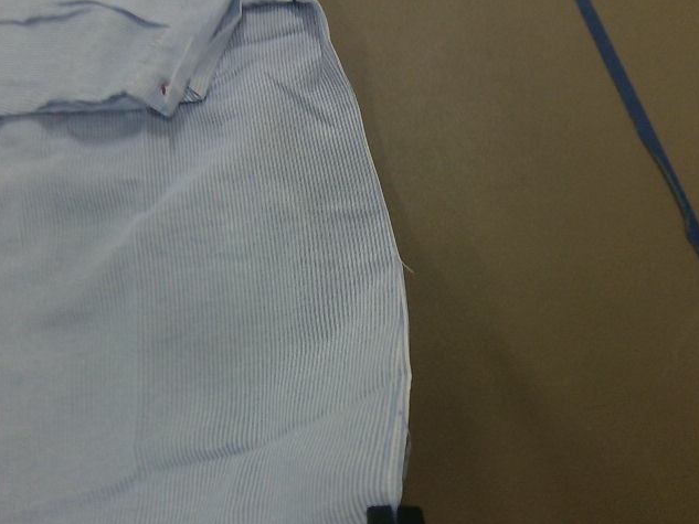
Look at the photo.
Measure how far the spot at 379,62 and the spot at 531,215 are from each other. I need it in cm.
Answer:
roughly 13.4 cm
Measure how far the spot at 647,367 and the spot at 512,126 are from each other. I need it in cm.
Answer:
roughly 15.2 cm
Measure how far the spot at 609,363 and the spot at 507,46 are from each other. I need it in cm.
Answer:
roughly 20.0 cm
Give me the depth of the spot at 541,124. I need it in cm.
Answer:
roughly 30.2 cm
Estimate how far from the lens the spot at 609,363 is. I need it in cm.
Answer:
roughly 26.0 cm
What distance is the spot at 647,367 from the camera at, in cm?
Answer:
roughly 25.7 cm
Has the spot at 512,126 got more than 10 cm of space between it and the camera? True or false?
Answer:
true
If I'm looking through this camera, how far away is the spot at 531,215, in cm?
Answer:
roughly 28.6 cm
